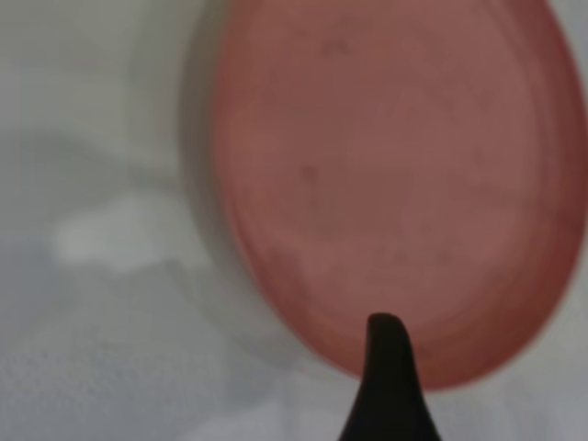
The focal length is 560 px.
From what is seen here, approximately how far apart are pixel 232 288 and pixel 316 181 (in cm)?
5.5

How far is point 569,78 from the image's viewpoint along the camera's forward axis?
0.917 ft

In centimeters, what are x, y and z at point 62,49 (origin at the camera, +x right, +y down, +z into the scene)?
(-7.7, -5.8, 18.5)

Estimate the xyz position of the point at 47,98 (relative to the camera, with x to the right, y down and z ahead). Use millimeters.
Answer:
(-81, -41, 183)

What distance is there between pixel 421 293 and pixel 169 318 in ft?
0.375

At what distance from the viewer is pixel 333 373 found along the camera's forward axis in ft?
0.780

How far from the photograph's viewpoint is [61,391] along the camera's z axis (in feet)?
0.613

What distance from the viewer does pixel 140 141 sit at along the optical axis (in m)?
0.197

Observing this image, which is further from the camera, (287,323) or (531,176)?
(531,176)

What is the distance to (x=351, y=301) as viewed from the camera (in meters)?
0.237

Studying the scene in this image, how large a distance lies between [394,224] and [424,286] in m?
0.033

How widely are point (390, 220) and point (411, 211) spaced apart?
0.040 ft

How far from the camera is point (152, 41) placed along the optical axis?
199 mm

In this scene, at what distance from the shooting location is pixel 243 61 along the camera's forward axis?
210mm

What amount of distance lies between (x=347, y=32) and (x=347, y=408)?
6.23 inches

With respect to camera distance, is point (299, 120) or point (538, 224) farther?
point (538, 224)

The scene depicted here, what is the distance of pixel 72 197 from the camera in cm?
18.7

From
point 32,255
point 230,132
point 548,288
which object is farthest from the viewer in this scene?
point 548,288

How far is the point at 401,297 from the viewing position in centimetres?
25.0

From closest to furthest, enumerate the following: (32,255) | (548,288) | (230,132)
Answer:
(32,255) → (230,132) → (548,288)

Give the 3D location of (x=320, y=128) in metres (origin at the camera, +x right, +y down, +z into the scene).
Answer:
(0.008, -0.040, 0.229)

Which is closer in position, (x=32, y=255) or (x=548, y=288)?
(x=32, y=255)

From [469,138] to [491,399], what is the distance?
5.10 inches
